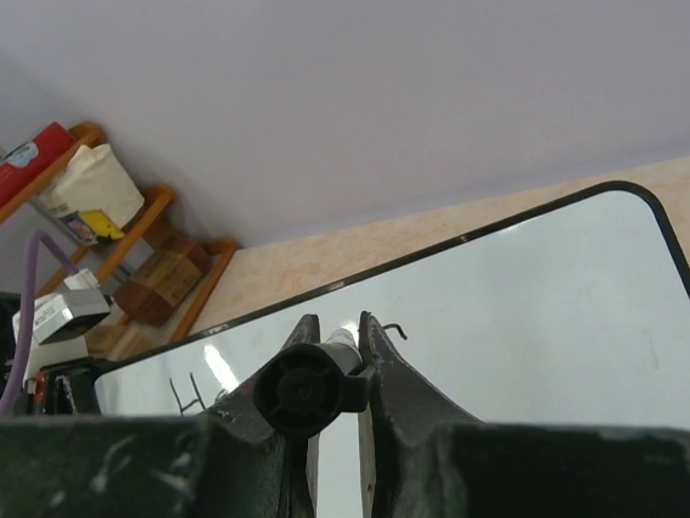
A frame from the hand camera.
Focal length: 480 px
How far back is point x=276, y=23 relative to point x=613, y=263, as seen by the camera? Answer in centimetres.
approximately 29.8cm
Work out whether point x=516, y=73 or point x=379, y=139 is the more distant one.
point x=379, y=139
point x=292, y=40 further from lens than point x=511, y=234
yes
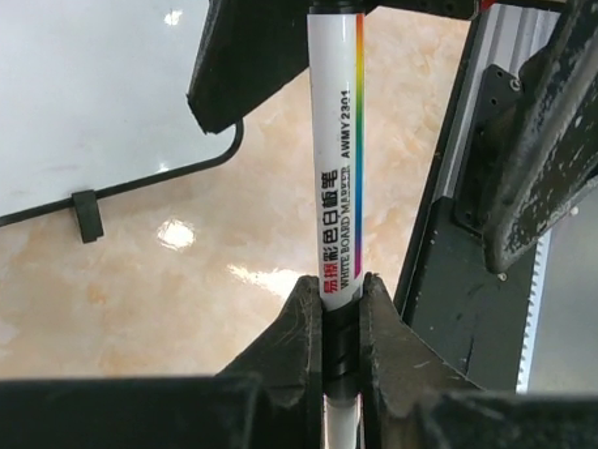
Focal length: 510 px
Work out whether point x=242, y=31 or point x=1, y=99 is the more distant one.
point x=1, y=99
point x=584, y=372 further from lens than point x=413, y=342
yes
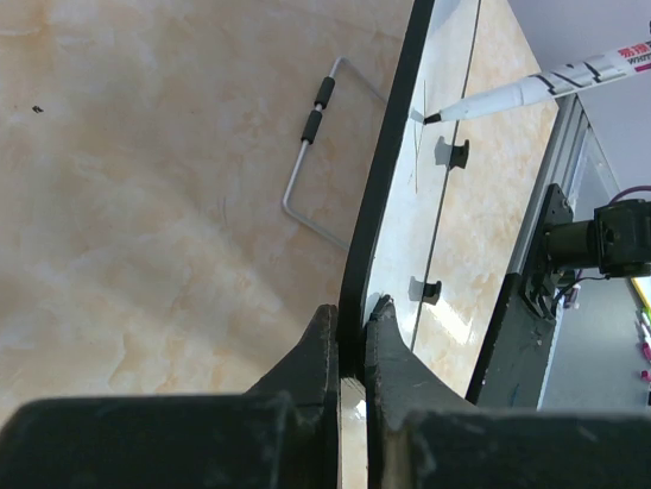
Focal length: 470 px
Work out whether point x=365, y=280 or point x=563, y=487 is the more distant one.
point x=365, y=280
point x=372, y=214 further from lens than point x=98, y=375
no
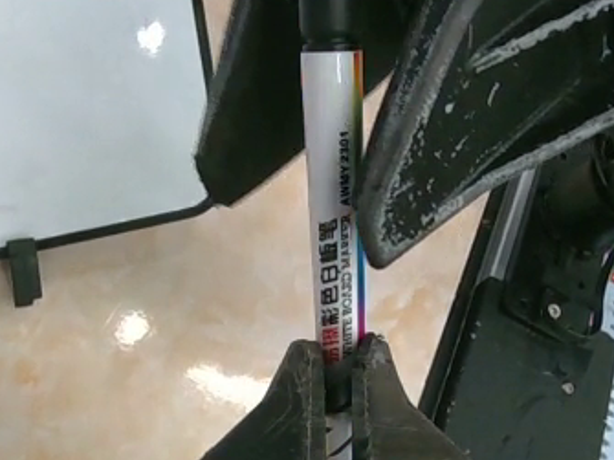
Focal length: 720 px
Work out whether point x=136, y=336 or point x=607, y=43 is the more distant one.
point x=136, y=336
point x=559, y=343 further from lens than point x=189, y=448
yes
